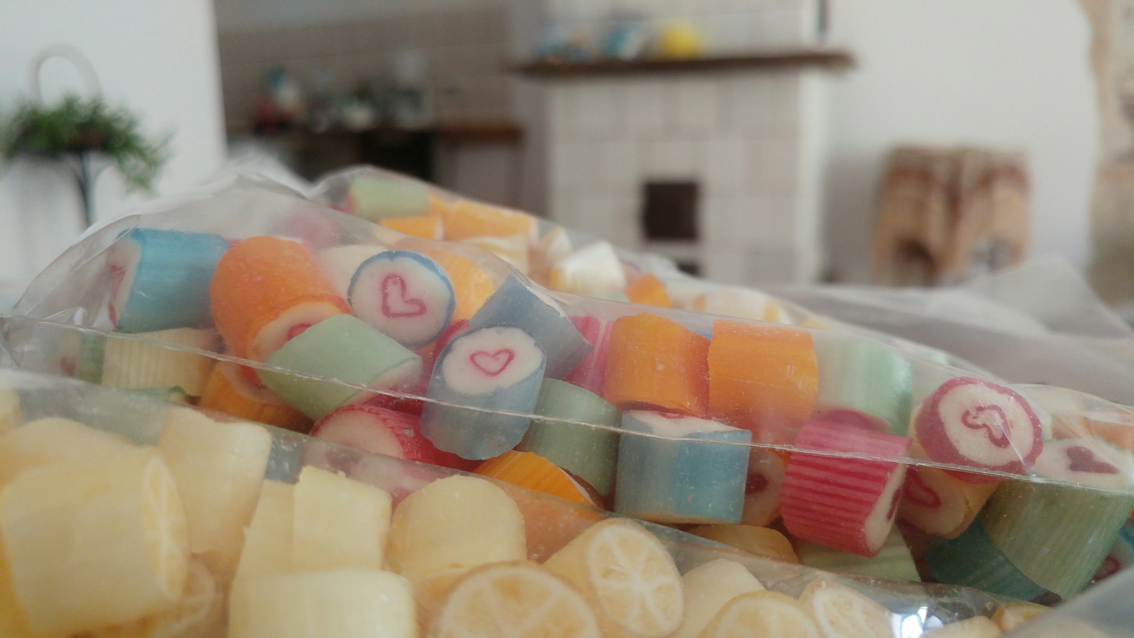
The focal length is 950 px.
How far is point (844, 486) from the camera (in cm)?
9.4
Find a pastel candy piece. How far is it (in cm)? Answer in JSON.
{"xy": [339, 363], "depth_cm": 9.7}
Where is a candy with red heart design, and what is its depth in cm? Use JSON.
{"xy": [383, 435], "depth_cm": 9.7}
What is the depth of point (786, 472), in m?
0.10
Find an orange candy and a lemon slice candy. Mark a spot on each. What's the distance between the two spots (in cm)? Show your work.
Orange candy: at (269, 295), depth ~ 9.9 cm
Lemon slice candy: at (514, 606), depth ~ 8.7 cm
Gap in the image plane ~ 3.9 cm
Depth gap = 9.9 - 8.7 = 1.2 cm
Total distance = sqrt(gap in the image plane**2 + depth gap**2) = sqrt(3.9**2 + 1.2**2) = 4.1 cm
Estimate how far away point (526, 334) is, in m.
0.10
